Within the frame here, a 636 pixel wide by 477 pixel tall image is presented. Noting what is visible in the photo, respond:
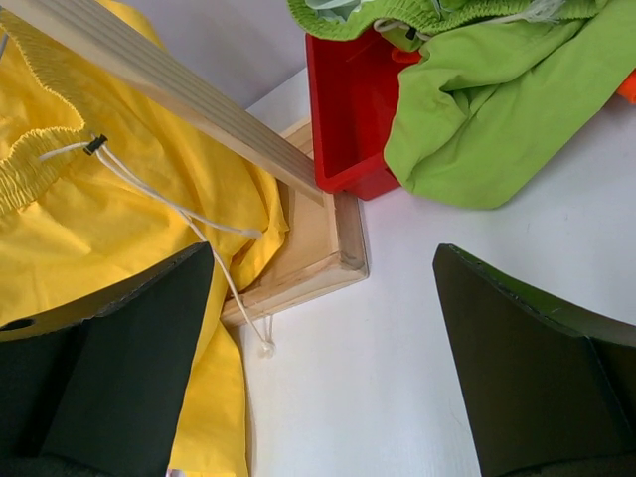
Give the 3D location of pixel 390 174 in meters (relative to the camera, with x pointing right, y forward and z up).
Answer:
(0.068, 0.409, 0.063)

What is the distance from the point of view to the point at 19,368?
0.060 m

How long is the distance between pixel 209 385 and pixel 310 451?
5.83 inches

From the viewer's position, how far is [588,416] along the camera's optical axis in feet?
0.223

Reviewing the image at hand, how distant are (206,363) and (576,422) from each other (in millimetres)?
478

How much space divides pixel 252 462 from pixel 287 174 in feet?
1.092

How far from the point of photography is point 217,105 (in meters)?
0.348

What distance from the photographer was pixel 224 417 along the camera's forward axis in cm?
45.8

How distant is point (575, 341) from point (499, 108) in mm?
289

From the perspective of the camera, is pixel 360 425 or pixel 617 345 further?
pixel 360 425

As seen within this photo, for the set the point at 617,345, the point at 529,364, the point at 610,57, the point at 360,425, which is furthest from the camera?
the point at 360,425

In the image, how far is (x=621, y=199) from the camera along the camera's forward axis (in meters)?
0.311

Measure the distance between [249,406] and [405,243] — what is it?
28.0 centimetres

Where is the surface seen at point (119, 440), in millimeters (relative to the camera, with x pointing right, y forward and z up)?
(-46, 88, -47)

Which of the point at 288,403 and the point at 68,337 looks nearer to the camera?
the point at 68,337

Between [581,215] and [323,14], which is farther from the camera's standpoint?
[323,14]

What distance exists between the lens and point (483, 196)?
0.355 m

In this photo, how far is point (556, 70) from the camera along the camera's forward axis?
279 millimetres

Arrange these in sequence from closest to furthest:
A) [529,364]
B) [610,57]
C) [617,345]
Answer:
[617,345], [529,364], [610,57]

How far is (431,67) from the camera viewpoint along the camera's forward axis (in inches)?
12.38

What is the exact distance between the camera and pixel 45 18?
0.795ft

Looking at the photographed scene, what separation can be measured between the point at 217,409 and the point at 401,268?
0.899 ft

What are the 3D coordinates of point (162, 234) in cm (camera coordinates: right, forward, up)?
(-17.5, 42.6, 0.1)
